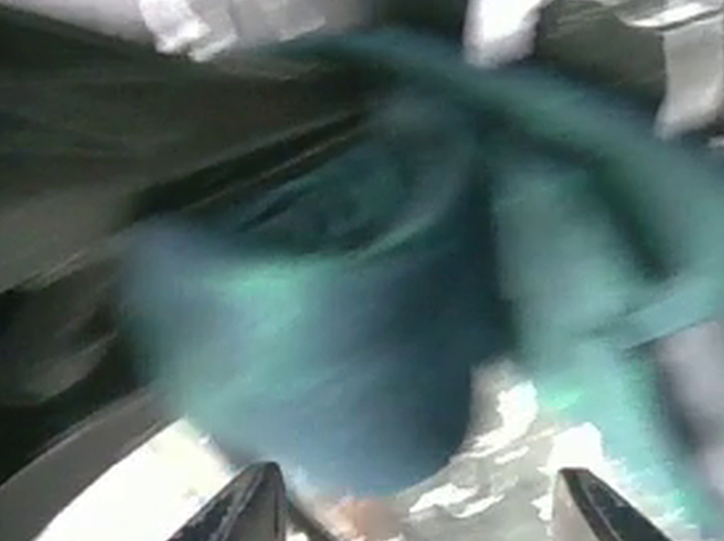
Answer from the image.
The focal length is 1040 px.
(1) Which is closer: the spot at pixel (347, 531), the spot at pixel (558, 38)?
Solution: spot at pixel (558, 38)
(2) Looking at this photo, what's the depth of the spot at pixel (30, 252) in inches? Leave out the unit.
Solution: 6.5
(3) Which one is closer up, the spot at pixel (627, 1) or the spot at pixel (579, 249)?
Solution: spot at pixel (627, 1)
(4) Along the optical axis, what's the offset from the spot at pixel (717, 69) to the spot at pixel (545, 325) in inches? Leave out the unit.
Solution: 1.8
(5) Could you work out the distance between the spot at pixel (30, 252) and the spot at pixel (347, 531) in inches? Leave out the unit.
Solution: 8.2
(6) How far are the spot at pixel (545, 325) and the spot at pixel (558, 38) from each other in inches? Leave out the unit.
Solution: 2.0
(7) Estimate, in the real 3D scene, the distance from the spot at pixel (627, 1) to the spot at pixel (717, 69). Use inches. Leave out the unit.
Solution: 0.6
